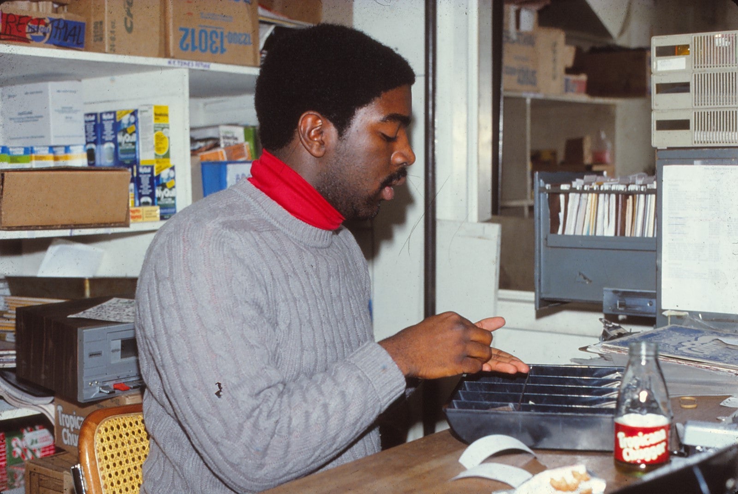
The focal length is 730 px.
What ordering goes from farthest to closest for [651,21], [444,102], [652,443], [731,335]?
[651,21] > [444,102] > [731,335] > [652,443]

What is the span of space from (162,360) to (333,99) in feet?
1.81

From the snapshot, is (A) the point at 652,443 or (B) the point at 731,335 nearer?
(A) the point at 652,443

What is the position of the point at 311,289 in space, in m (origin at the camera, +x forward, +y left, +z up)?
(1.32, 0.10, -0.08)

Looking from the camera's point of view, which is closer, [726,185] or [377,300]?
[726,185]

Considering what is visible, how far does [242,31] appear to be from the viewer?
7.55ft

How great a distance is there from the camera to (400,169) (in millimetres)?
1414

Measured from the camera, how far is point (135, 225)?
2133mm

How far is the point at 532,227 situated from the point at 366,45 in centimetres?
134

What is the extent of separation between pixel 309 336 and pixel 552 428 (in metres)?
0.44

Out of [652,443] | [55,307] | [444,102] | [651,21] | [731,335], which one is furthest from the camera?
[651,21]

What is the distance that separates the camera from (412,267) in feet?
8.61

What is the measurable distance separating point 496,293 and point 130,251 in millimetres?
1212

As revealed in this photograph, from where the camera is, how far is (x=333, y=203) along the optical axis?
139 cm

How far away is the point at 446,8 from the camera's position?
2.46m

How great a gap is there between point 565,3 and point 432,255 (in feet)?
9.08

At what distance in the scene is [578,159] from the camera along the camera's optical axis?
4277mm

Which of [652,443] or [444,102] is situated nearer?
[652,443]

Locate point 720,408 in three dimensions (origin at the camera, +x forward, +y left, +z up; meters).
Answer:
(1.24, -0.60, -0.28)

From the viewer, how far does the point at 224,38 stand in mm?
2250

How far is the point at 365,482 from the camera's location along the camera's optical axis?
3.36ft

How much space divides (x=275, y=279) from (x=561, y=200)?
3.33 ft

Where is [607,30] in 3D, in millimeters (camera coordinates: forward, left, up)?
(4953, -1625, 1477)
